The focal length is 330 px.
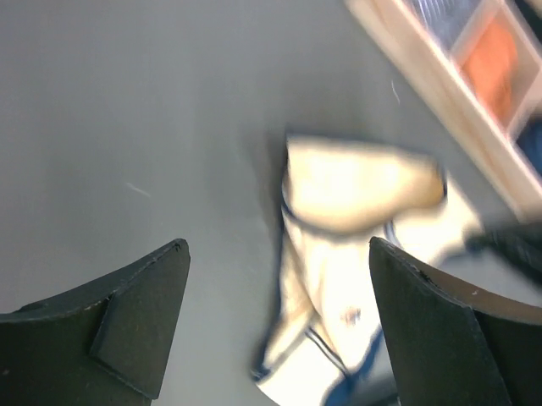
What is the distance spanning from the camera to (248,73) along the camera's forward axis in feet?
0.958

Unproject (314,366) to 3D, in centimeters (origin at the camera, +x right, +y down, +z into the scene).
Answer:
(3.8, 16.0, 32.2)

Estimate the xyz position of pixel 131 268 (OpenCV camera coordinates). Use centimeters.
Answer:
(-4.6, 2.1, 10.6)

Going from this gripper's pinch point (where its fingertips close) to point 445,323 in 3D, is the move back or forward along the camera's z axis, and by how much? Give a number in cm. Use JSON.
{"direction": "back", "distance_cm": 7.0}

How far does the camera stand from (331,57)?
323mm

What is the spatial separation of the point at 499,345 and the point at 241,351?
26.7 centimetres

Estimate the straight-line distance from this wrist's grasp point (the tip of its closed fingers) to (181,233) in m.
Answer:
0.147

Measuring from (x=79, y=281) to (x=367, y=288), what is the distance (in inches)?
9.89

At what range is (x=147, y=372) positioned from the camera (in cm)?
10.4

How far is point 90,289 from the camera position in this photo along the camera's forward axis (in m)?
0.088

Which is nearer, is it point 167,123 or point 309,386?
point 167,123

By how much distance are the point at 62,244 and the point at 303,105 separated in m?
0.233

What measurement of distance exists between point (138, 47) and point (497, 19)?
0.357 metres

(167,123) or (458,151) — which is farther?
(458,151)

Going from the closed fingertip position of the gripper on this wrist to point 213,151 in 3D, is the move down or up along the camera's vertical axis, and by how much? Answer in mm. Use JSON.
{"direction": "up", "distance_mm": 63}

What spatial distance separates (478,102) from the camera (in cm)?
33.4

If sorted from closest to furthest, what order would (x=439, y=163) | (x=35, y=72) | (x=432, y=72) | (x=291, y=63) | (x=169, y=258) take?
(x=169, y=258) → (x=35, y=72) → (x=291, y=63) → (x=432, y=72) → (x=439, y=163)

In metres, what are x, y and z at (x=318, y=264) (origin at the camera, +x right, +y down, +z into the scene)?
(0.039, 0.055, 0.300)

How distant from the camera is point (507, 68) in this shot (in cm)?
34.5

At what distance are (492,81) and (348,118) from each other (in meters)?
0.159

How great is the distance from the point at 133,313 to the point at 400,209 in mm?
272

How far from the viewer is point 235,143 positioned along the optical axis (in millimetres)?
289

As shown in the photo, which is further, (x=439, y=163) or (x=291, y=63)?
(x=439, y=163)

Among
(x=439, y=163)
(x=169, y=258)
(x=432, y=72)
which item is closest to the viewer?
(x=169, y=258)

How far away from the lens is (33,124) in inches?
9.18

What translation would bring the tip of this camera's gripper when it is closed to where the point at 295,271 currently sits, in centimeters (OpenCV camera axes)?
(1.7, 4.4, 16.0)

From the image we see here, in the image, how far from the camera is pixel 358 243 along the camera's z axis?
309 mm
